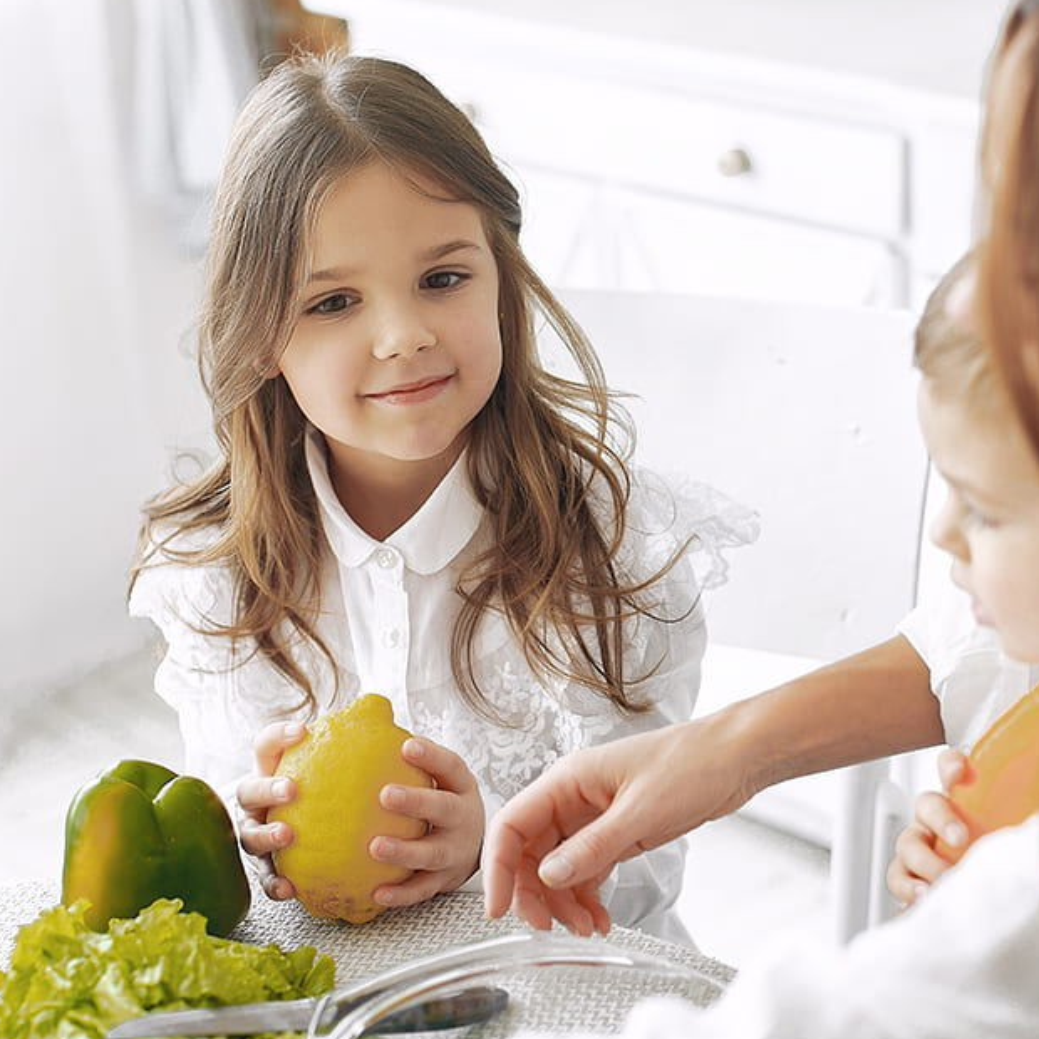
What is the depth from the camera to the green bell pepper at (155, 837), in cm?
80.6
